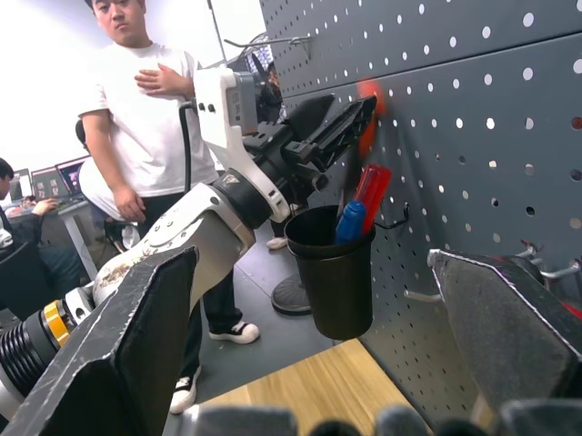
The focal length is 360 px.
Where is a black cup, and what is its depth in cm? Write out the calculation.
Position in the image: (334, 272)
Edges: (304, 283), (369, 260)
Size in pixels = √((369 − 304)² + (283 − 260)²) = 69 px
Actual size ≈ 6.2 cm
Depth = focal length × actual size ÷ size in pixels = 360 × 6.2 ÷ 69 = 32.3 cm
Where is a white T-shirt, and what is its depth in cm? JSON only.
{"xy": [142, 127], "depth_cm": 109.9}
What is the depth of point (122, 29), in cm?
103.4
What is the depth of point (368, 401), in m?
0.458
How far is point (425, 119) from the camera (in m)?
0.258
